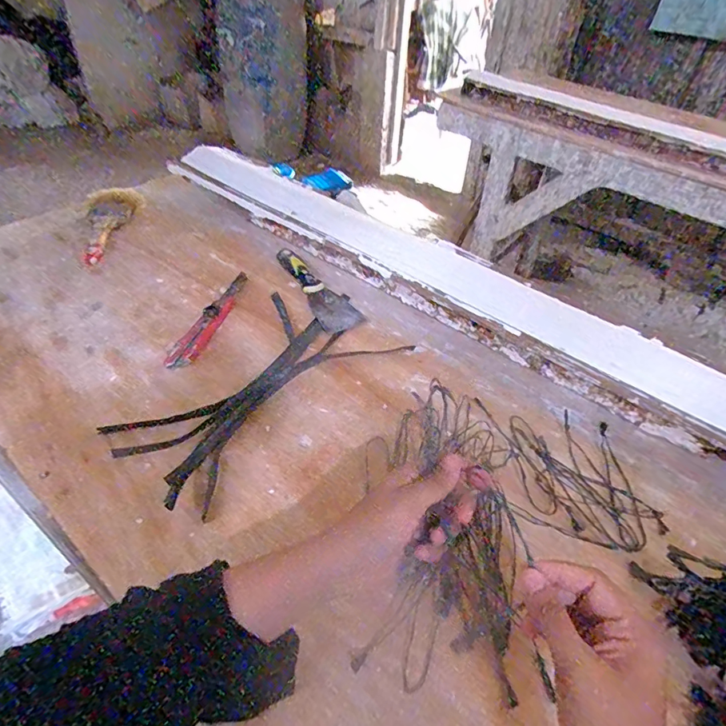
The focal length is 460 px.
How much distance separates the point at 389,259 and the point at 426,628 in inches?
18.80

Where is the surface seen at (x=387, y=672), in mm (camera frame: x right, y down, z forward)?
(18, 223, 333)

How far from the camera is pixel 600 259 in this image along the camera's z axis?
2.185m

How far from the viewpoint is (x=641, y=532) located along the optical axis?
41.8 centimetres

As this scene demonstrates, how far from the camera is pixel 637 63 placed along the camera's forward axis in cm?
181.0

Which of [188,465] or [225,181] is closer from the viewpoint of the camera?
[188,465]

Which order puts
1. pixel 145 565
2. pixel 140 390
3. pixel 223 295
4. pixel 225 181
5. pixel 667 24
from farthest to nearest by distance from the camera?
1. pixel 667 24
2. pixel 225 181
3. pixel 223 295
4. pixel 140 390
5. pixel 145 565

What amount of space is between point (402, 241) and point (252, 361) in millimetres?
283

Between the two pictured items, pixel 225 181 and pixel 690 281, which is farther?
pixel 690 281

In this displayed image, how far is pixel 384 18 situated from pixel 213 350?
2.428 meters

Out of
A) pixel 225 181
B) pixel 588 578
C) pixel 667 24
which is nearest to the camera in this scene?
pixel 588 578

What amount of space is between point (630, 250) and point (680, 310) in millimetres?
345

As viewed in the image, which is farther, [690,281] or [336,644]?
[690,281]

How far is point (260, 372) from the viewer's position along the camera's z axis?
0.529 meters

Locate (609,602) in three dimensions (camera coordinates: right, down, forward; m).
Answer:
(0.139, 0.135, 0.262)

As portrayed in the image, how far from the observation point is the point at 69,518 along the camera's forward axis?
0.393 m

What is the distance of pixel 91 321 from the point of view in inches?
22.51

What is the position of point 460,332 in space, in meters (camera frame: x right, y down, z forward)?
(0.128, -0.040, 0.606)

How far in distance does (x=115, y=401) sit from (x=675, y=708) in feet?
1.792

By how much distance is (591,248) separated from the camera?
2185mm

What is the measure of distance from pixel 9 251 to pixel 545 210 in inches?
49.65

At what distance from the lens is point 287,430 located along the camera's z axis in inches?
18.82

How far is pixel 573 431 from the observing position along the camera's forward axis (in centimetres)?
49.9
